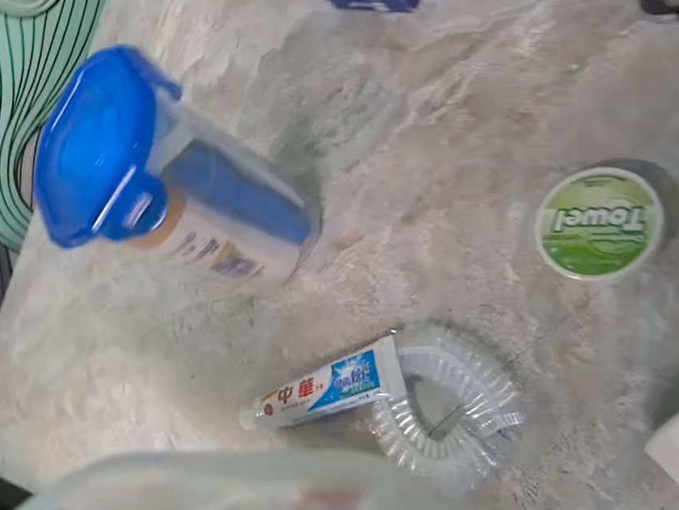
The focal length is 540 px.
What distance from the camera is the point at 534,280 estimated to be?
272mm

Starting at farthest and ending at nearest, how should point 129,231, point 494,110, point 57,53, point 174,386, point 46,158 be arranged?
point 57,53
point 174,386
point 494,110
point 46,158
point 129,231

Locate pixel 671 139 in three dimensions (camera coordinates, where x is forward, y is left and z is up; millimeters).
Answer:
(262, -133, 44)

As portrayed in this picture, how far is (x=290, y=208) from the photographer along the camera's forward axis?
31.4 cm

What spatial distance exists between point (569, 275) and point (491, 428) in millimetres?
72

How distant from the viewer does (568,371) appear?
0.256 m

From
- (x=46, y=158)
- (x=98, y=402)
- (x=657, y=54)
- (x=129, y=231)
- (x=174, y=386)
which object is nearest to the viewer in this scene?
(x=129, y=231)

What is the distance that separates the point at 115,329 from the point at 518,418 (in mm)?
305

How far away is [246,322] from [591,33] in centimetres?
23.1

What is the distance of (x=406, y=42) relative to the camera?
34.3 cm

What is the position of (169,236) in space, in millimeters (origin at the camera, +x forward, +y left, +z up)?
(255, 83, 9)

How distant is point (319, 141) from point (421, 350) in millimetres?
143

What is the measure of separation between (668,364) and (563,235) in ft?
0.206

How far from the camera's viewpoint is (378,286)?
1.021 ft

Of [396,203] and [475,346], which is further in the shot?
[396,203]

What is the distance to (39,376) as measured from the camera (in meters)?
0.463

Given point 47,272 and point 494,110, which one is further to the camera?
point 47,272

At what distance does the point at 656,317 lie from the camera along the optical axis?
24.7 centimetres

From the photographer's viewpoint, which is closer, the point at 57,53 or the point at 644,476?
the point at 644,476

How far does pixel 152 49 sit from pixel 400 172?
0.297 meters

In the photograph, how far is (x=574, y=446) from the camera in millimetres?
247

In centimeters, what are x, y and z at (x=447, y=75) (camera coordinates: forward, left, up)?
(32.3, -5.5, 9.2)

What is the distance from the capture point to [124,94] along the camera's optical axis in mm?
232
